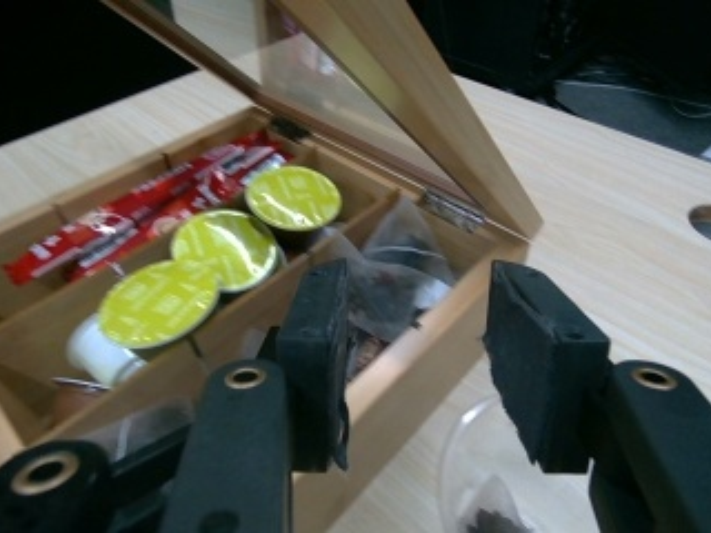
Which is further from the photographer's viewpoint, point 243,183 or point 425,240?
point 243,183

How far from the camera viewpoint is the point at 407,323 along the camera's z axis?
220 millimetres

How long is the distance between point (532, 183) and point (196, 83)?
39.0cm

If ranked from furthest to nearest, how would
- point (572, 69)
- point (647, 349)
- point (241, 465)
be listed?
point (572, 69) > point (647, 349) > point (241, 465)

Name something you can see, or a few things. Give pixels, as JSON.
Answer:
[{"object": "clear glass dish", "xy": [474, 476]}]

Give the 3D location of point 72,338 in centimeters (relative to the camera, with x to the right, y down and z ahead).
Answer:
(-13.6, 3.5, 23.7)

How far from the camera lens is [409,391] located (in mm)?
212

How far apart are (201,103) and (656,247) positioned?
17.87 inches

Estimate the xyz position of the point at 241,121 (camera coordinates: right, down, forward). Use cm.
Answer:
(-8.0, -10.3, 34.4)

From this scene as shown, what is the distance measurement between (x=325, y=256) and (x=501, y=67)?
1.673 metres

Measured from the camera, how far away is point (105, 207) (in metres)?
0.268

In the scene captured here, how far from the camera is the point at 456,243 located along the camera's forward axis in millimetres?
260

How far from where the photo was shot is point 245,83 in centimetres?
32.2

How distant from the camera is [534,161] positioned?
42.5 centimetres

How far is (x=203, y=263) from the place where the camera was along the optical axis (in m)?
0.249

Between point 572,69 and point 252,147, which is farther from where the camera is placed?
point 572,69

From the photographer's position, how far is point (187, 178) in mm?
287

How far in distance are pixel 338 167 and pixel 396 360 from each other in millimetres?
149
